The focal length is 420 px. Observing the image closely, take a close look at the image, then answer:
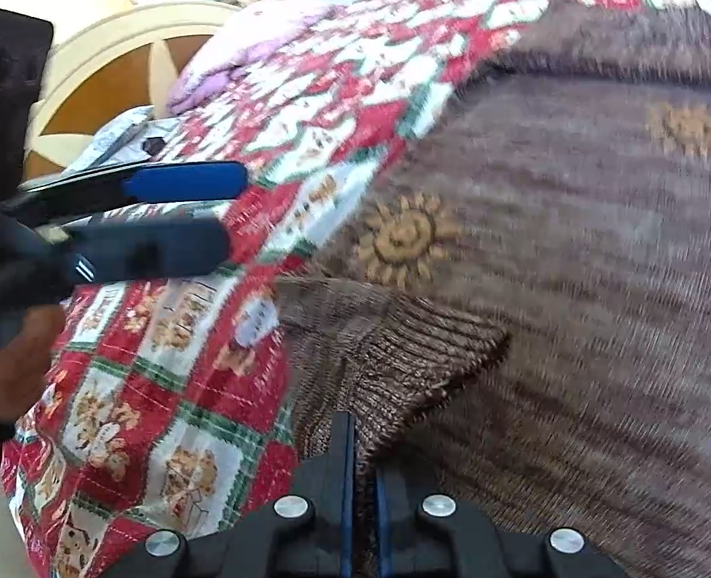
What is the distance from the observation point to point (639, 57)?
191mm

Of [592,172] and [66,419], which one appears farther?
[66,419]

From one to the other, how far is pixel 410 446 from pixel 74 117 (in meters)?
1.490

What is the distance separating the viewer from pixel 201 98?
124.0 centimetres

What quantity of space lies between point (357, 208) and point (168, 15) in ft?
5.519

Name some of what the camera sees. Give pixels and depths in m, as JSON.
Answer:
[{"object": "pale headboard", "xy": [116, 73], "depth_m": 1.170}, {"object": "quilt", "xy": [163, 391], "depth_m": 0.233}, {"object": "sweater", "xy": [657, 290], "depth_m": 0.109}, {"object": "pink pillow", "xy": [244, 46], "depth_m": 1.136}]

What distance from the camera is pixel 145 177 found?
0.168m

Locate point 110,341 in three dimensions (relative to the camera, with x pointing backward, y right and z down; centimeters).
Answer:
(-30.9, -20.9, 4.2)

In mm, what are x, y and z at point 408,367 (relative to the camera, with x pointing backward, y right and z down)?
(-130, 17, 25)

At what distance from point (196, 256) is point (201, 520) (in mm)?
136

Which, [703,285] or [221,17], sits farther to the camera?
[221,17]

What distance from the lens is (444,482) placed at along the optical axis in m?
0.114

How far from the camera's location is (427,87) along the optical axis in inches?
11.27

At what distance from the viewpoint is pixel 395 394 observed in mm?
123

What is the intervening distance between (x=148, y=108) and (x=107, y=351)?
95.7cm

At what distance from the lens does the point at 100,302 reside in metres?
0.382

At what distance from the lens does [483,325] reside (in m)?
0.131

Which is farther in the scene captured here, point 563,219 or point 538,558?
point 563,219
